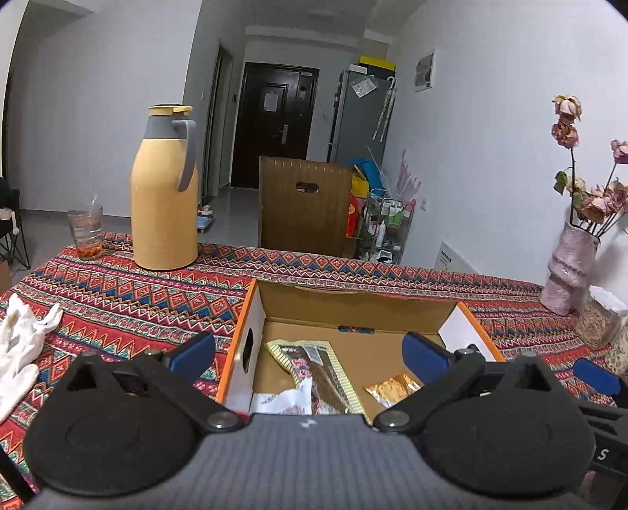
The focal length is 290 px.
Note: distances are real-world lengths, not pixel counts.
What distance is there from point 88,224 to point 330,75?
4604 millimetres

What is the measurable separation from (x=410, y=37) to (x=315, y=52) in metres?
2.20

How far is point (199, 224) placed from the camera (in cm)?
264.6

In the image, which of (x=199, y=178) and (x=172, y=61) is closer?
(x=172, y=61)

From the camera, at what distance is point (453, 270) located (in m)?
1.42

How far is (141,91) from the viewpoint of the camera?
2.07m

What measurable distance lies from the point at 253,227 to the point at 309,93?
263.3 cm

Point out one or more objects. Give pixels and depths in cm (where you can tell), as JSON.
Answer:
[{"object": "box", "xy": [251, 310], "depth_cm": 36.0}, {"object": "snacks", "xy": [314, 373]}]

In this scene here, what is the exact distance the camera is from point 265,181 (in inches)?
43.05

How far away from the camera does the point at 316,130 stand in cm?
440.0

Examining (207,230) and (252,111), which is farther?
(252,111)

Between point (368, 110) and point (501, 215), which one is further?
point (368, 110)

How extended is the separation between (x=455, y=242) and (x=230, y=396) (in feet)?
4.93

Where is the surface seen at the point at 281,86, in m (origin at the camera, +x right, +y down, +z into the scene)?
(-0.451, -2.804, 4.082)

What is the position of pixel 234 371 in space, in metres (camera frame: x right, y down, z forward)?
(-0.072, 0.104, 0.259)

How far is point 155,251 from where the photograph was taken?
0.50 meters

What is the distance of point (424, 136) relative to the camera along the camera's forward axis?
190.4cm

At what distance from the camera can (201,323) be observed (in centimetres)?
40.3
